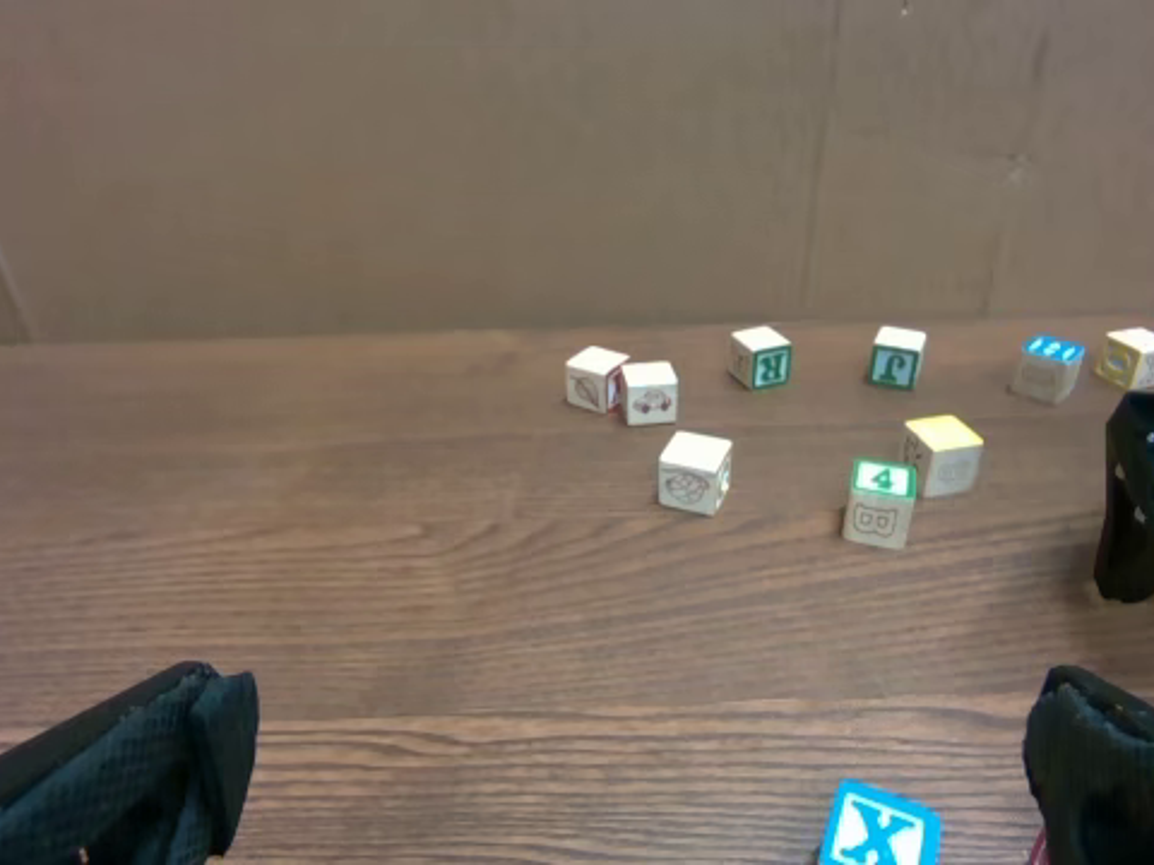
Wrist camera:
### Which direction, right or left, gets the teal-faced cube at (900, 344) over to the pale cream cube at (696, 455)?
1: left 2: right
1

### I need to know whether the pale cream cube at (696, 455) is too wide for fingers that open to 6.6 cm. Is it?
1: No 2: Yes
1

